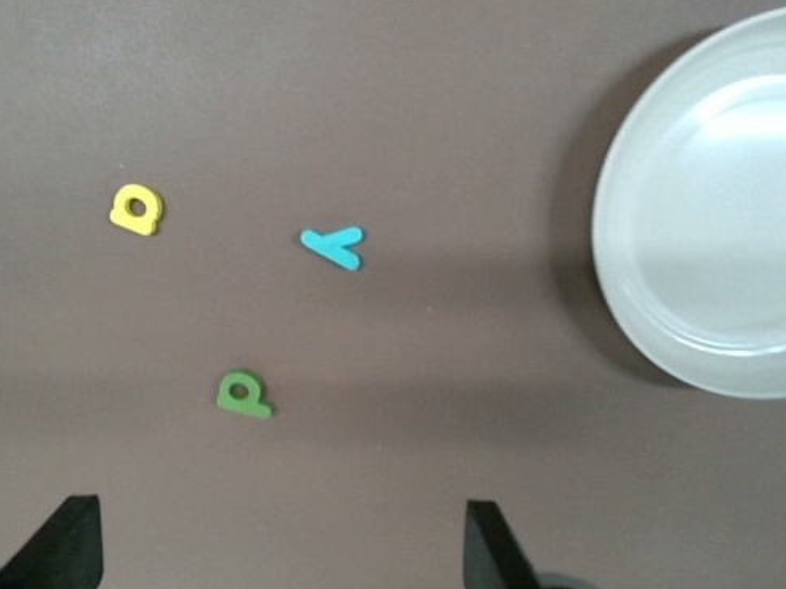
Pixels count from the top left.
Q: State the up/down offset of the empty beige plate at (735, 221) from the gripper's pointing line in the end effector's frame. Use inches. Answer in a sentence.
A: Moving 3.0 in up aligns it.
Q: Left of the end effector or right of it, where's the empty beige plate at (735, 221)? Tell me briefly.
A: Right.
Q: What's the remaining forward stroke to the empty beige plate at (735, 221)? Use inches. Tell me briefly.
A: Still 6.9 in.
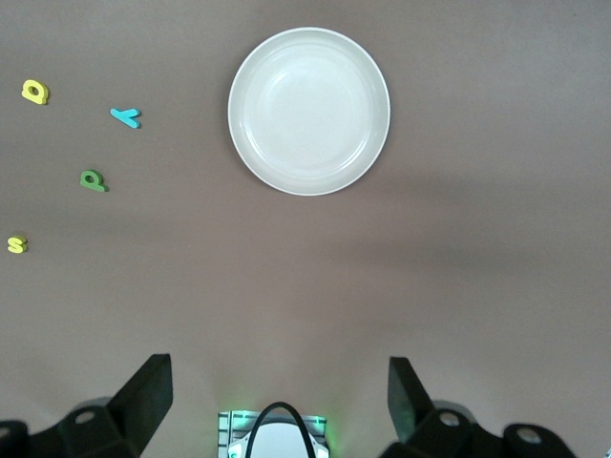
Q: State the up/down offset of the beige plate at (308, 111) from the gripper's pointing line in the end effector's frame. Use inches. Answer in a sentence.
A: Moving 6.9 in up aligns it.
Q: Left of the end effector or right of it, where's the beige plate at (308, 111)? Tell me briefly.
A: Right.
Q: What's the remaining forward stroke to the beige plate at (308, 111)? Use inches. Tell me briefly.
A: Still 12.8 in.
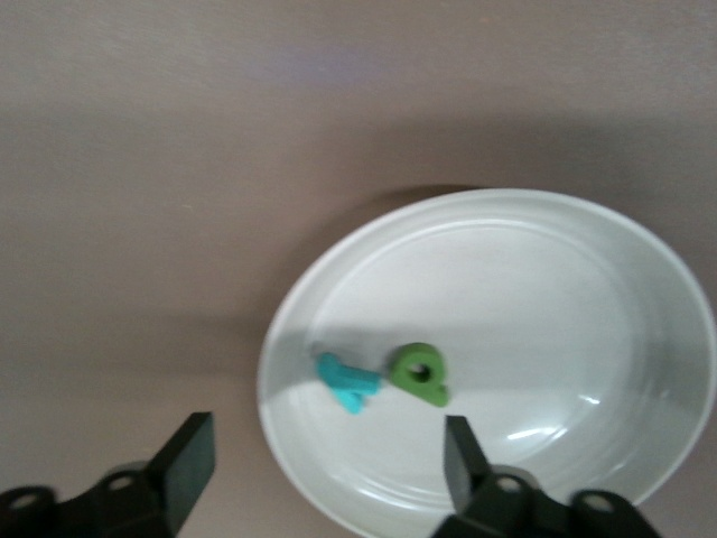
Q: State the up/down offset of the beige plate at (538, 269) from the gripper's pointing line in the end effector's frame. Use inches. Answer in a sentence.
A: Moving 2.2 in up aligns it.
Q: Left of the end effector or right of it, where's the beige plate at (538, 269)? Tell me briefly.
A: Right.
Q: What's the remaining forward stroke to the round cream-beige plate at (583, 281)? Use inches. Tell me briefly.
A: Still 1.1 in.
